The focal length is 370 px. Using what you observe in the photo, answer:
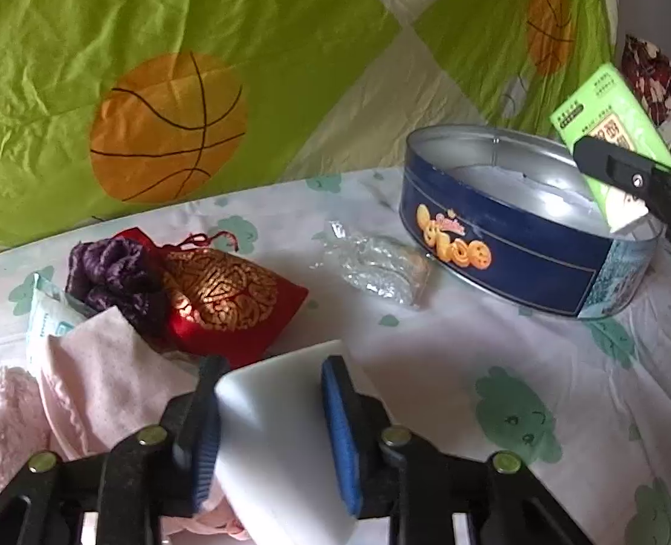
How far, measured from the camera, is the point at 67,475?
5.8cm

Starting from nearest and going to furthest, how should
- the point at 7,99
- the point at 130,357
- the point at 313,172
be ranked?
the point at 130,357 < the point at 7,99 < the point at 313,172

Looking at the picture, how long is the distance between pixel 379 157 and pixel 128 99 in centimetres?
29.0

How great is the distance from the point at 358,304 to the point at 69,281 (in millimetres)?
176

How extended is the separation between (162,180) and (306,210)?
142 millimetres

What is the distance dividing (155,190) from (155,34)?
15.3 centimetres

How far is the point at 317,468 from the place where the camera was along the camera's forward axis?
9.6 cm

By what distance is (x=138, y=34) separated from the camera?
0.215 metres

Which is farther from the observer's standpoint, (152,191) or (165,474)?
(152,191)

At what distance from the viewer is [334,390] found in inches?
3.90

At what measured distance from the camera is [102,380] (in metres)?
0.114

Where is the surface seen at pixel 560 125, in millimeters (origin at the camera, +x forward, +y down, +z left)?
(152, -73, -117)

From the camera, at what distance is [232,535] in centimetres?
11.6

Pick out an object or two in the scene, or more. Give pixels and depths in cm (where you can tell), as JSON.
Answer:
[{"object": "pink cloth", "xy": [93, 375], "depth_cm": 11.4}, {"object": "counter", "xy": [498, 345], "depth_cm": 21.5}, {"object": "white foam block", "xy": [286, 466], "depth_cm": 9.2}, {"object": "blue cookie tin", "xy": [516, 248], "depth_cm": 22.5}, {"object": "purple pouch", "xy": [111, 272], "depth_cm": 14.9}, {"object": "green tissue pack", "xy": [607, 127]}]

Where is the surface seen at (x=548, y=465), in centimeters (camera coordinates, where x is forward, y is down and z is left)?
(14.6, 9.5, -11.2)

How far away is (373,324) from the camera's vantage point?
0.229 m

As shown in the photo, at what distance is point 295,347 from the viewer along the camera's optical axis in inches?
8.21

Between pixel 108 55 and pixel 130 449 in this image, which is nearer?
pixel 130 449
